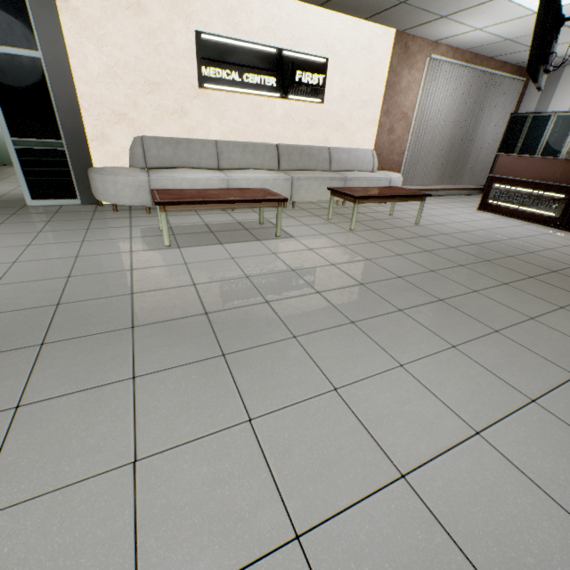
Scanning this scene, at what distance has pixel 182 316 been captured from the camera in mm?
2117

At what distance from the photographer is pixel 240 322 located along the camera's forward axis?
2092mm

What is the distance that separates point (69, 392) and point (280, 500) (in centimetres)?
118

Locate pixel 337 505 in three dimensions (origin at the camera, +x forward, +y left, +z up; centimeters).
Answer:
(108, -20, -84)

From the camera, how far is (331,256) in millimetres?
3391

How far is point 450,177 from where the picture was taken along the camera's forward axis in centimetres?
813

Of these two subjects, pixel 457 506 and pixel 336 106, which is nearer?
pixel 457 506

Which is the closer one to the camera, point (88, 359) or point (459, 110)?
point (88, 359)

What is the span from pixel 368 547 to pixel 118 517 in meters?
0.88

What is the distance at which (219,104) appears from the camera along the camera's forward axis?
5047mm

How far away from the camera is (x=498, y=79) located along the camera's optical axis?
24.0 ft

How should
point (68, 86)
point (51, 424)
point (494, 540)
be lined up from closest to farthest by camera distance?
point (494, 540), point (51, 424), point (68, 86)

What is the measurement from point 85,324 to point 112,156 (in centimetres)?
394

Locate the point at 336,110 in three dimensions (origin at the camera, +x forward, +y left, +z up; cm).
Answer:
(600, -108, 367)

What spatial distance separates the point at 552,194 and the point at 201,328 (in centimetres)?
676

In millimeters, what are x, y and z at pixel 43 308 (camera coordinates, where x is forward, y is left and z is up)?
(2098, 1780, -174)

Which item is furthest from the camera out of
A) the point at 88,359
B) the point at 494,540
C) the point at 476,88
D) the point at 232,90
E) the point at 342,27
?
the point at 476,88

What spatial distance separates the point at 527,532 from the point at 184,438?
1.38 meters

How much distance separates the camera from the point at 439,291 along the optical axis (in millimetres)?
2748

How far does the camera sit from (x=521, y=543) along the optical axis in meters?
1.01

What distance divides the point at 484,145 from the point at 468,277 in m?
7.43

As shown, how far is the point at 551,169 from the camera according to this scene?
5.28 m

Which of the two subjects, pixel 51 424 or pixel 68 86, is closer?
pixel 51 424
